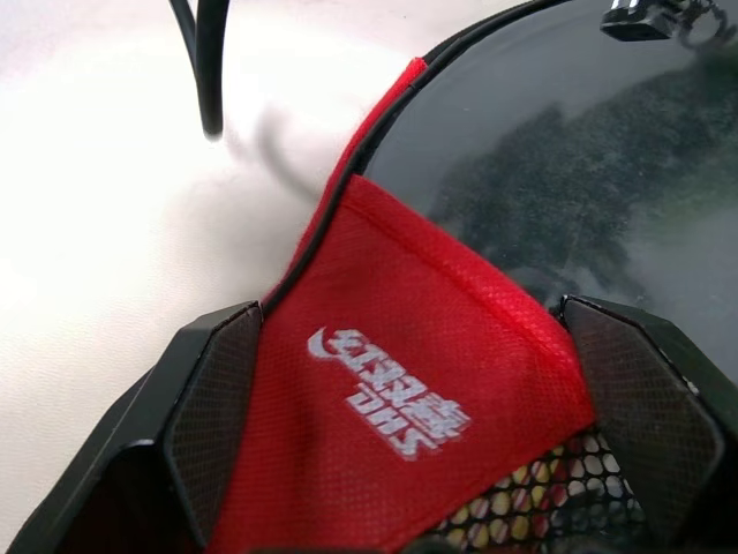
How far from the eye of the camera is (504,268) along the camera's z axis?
0.358 ft

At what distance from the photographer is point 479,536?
0.080m

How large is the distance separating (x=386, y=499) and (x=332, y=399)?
0.81 inches

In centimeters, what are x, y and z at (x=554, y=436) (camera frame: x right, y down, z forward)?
(3.5, 3.0, 8.4)

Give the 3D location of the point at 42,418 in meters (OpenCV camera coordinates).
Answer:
(-0.079, 0.035, 0.109)

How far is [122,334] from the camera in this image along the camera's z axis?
12.0 cm

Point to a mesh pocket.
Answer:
(541, 491)

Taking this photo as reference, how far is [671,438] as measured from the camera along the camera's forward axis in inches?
2.56

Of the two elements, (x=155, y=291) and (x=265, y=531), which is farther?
(x=155, y=291)

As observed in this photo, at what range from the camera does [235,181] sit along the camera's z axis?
0.464ft

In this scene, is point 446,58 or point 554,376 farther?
point 446,58

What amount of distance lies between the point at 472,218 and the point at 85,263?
4.31 inches

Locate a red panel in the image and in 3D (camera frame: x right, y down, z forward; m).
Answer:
(462, 335), at (0.021, 0.013, 0.096)

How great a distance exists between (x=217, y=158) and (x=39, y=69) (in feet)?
0.297

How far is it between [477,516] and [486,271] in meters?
0.048

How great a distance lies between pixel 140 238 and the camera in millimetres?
134

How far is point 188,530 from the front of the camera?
64 millimetres

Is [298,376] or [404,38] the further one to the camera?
[404,38]

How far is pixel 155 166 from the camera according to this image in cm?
14.6
